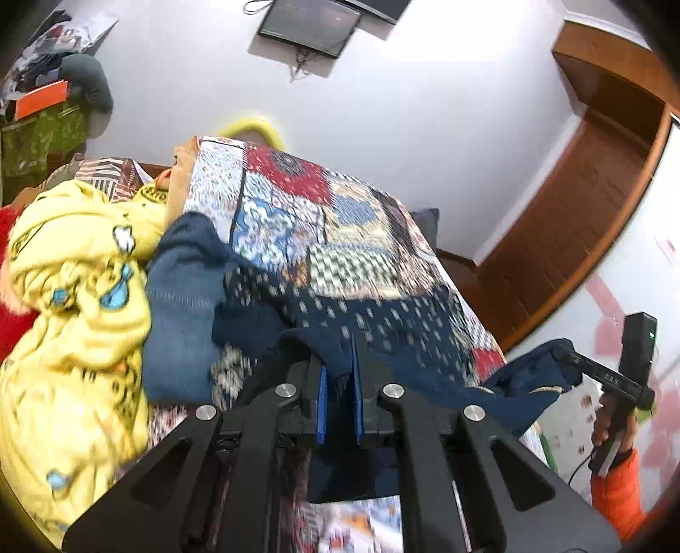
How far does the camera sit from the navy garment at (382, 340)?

approx. 35.1 centimeters

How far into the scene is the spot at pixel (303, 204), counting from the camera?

approx. 56.8 centimeters

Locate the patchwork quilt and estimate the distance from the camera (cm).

(352, 221), 61.3 centimeters

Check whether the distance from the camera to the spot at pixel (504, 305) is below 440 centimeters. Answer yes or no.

yes

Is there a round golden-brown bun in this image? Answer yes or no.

no

